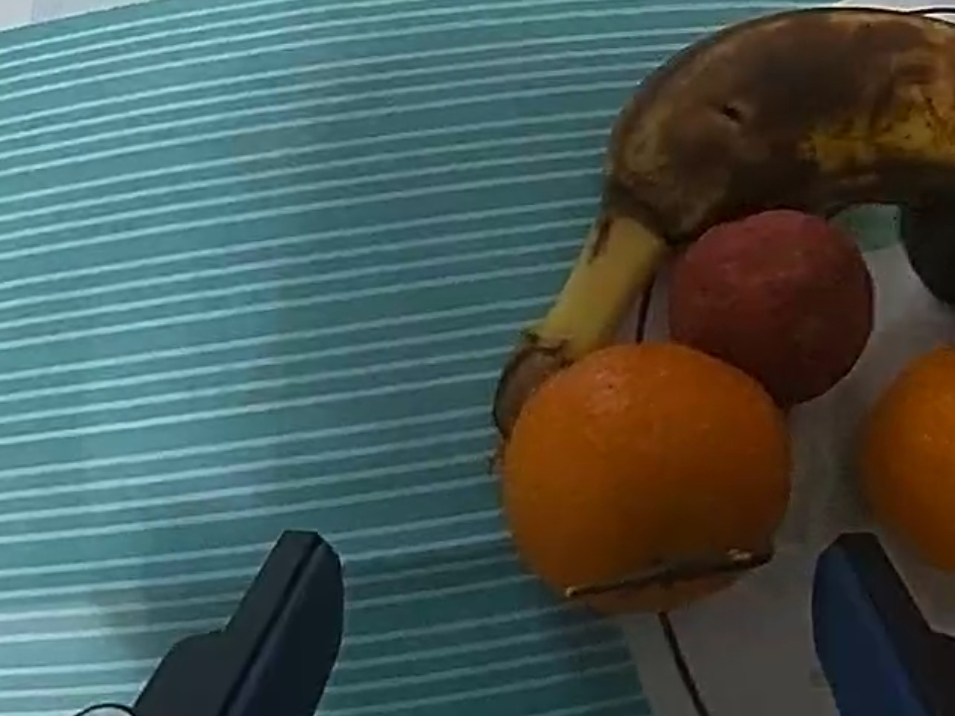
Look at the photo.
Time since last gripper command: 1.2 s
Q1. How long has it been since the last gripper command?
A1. It has been 1.2 s since the last gripper command.

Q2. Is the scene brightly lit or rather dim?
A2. The scene is rather dim, with muted lighting.

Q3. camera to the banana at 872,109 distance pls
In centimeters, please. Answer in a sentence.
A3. The camera is 14.5 cm from the banana at 872,109.

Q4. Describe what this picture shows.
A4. A gripper's dark fingers reach toward some fruit, including an overripe banana, oranges and a round reddish one, lying on a teal striped surface and a white one, with a thin dark stick-like piece against the nearest orange.

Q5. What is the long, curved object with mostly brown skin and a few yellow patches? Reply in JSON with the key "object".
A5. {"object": "banana"}

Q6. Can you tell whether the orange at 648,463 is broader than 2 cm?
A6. Yep

